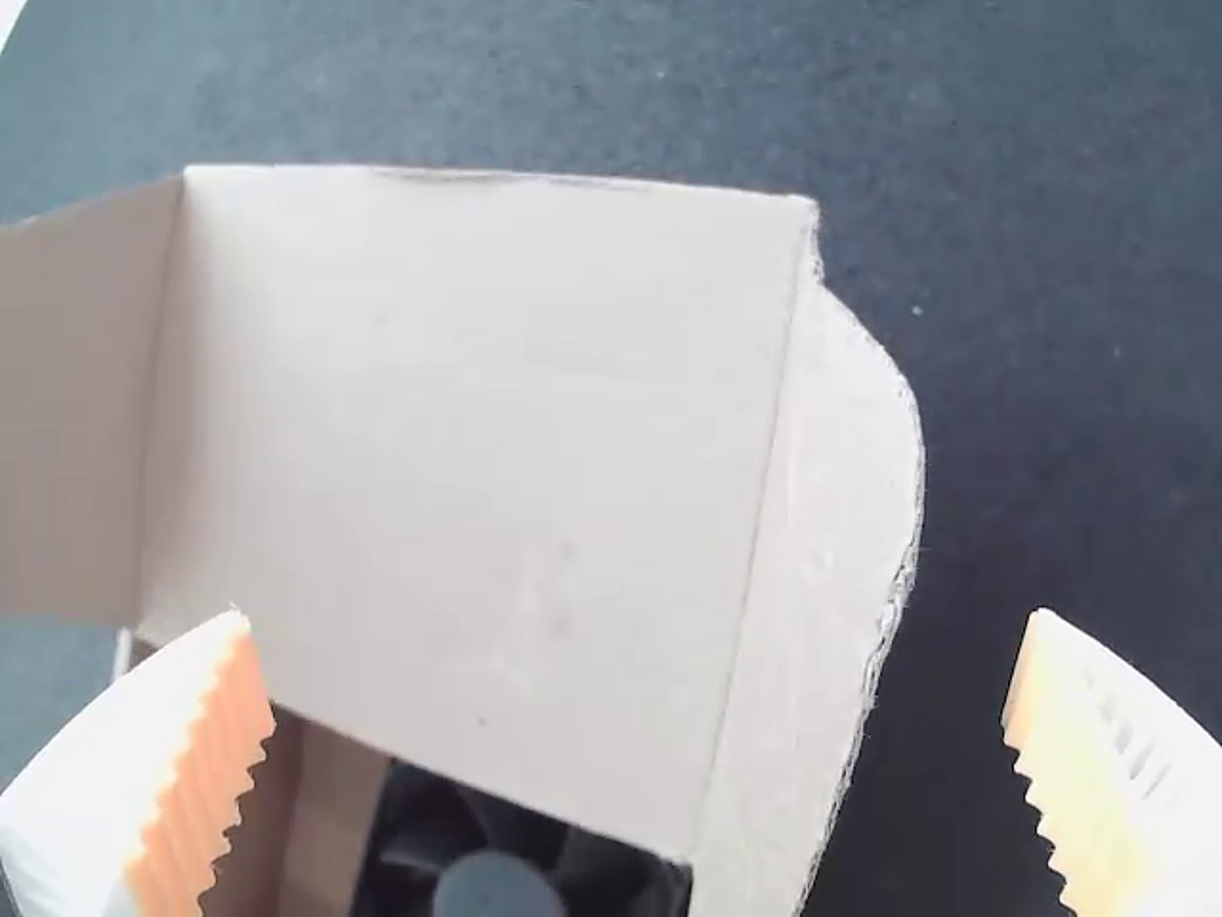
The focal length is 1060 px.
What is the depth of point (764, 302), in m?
0.178
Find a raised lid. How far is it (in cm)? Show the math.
Location: (476, 478)
Edge pixels: (441, 773), (471, 172)
Apparent size = sqrt((471 - 441)**2 + (773 - 172)**2) = 602 px
Physical size ~ 12.3 cm
Depth = focal length * physical size / apparent size = 1060 * 12.3 / 602 = 21.7 cm
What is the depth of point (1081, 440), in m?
0.266
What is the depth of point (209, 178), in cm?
23.0
